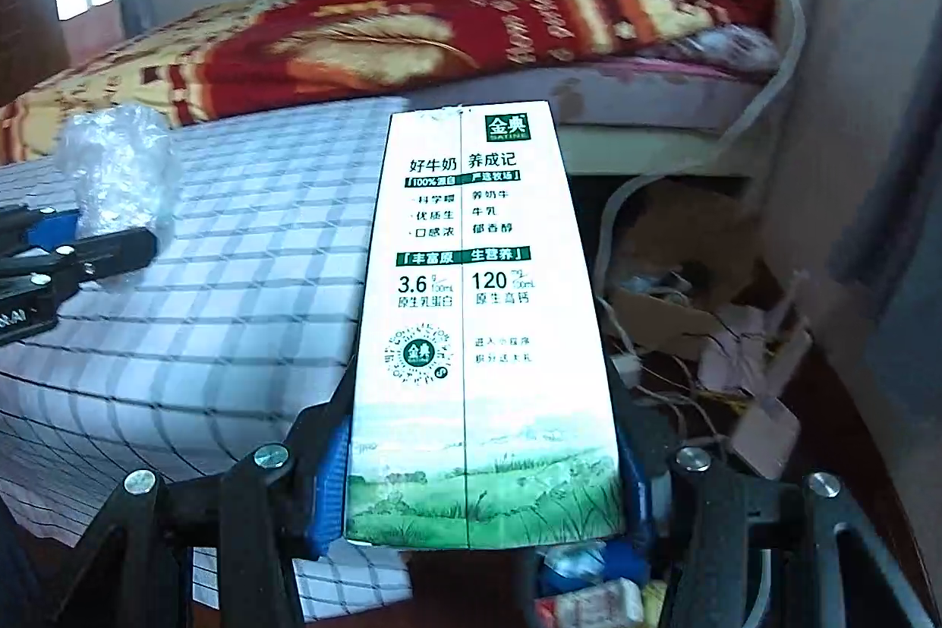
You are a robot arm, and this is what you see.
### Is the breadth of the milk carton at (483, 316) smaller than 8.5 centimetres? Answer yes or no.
yes

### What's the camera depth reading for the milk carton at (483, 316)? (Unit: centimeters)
It's roughly 9.9 centimetres from the lens.

